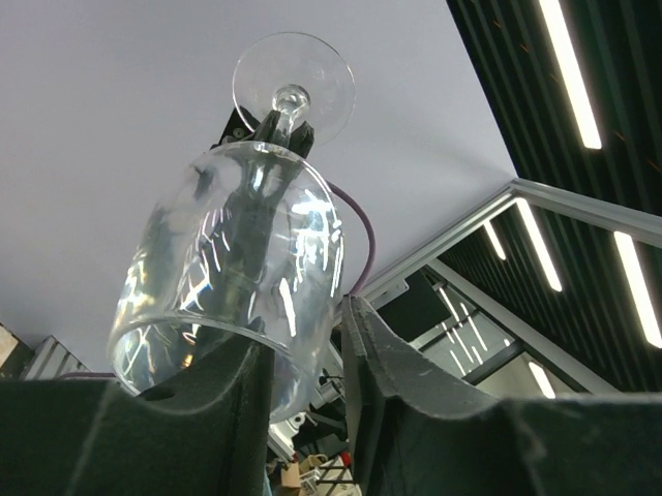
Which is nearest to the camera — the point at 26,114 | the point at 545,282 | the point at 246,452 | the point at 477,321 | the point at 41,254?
the point at 246,452

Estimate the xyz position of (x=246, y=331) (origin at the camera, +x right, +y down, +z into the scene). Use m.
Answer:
(-0.022, 0.021, 0.113)

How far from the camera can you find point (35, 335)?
2.568 feet

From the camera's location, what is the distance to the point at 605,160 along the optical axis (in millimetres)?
2436

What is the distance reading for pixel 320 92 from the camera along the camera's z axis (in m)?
0.277

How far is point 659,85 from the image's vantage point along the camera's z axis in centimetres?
189.0

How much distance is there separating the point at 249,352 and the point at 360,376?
0.078 feet

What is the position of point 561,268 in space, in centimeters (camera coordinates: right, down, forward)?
(181.9, 16.1, 359.4)

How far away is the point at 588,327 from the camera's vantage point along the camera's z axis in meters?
3.707

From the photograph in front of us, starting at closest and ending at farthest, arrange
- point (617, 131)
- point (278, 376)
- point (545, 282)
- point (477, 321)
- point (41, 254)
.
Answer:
point (278, 376) → point (41, 254) → point (617, 131) → point (545, 282) → point (477, 321)

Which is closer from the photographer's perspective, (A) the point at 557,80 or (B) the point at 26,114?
(B) the point at 26,114

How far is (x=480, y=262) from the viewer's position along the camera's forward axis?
4962 mm

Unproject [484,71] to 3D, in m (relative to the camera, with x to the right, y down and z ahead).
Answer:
(1.014, -1.168, 2.987)

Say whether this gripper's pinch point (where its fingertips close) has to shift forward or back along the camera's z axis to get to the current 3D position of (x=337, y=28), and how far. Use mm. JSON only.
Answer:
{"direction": "forward", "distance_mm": 604}

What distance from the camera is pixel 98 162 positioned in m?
0.729

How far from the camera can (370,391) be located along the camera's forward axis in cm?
7.9

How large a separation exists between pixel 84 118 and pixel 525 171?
10.179 feet

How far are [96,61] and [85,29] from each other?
0.047 m

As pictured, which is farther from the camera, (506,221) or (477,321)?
(477,321)

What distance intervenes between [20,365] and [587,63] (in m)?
2.504

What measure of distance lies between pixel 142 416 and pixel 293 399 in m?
0.104

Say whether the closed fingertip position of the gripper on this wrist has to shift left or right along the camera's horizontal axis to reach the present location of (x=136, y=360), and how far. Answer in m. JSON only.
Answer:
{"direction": "left", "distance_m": 0.054}

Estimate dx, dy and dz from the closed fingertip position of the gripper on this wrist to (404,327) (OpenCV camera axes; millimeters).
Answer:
(175, 163, 888)

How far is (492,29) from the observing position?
267.8 centimetres

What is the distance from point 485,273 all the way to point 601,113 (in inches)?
114.27

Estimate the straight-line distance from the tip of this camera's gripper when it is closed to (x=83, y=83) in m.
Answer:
0.717

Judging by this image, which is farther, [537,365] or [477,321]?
[477,321]
